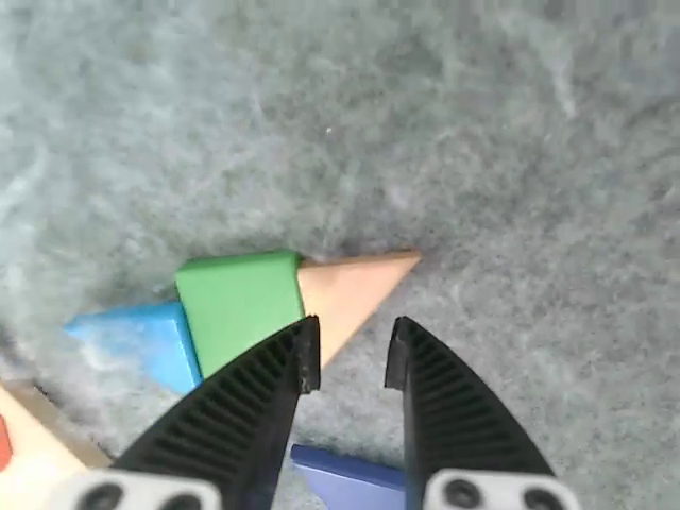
So how far is the green square @ <239, 308> from the tan triangle @ <356, 285>?
A. 4 centimetres
B. 2 centimetres
C. 1 centimetre
D. 6 centimetres
A. 4 centimetres
From this vantage point, how far off is the tan triangle @ <356, 285>?
A. 14 centimetres
B. 21 centimetres
A. 14 centimetres
Estimate the distance from the camera to the green square @ <239, 308>.
A. 14 centimetres
B. 55 centimetres
C. 28 centimetres
A. 14 centimetres
The point at <424, 259> is how far from the camera?
A. 14 centimetres
B. 35 centimetres
C. 22 centimetres
A. 14 centimetres
How far does the camera sit from the point at <303, 266>?
A. 14 centimetres
B. 7 centimetres
A. 14 centimetres
